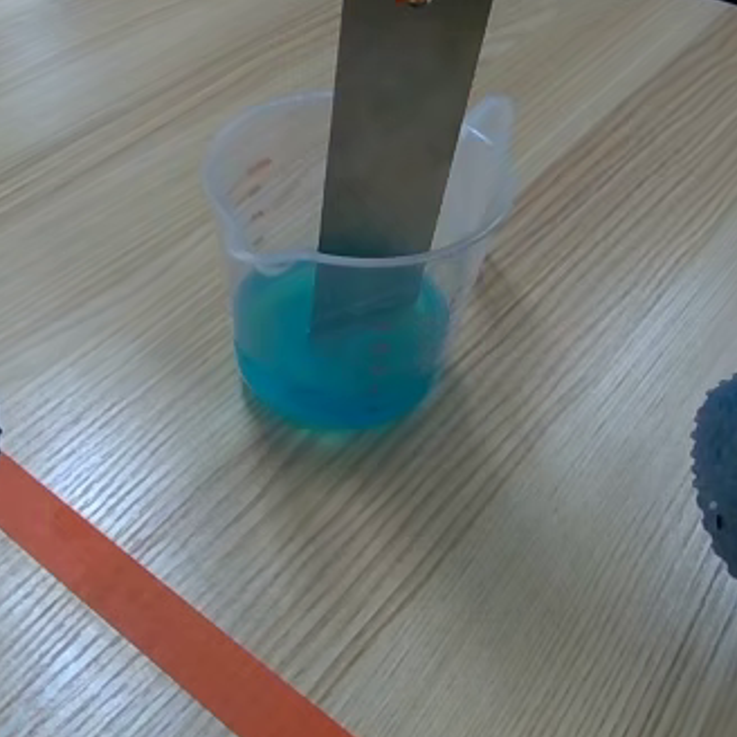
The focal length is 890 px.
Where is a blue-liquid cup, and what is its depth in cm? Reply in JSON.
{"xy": [362, 369], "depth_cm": 28.5}
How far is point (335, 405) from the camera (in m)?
0.298
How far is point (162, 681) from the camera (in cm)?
24.9
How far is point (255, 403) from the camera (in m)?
0.321
